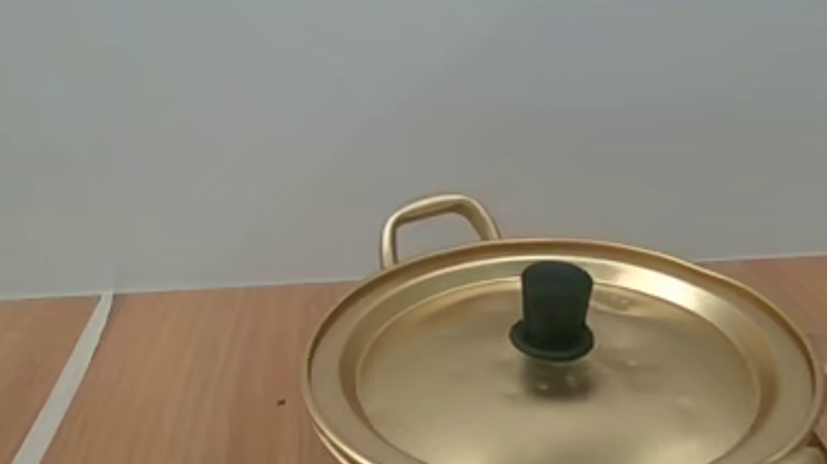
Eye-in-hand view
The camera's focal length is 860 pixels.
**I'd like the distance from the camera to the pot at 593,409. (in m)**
0.258m

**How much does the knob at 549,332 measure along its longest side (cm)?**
3.2cm

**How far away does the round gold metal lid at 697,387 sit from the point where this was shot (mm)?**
272mm

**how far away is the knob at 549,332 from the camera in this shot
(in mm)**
276mm

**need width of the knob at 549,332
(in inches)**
0.8in

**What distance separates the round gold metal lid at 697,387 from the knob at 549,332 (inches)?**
2.0in

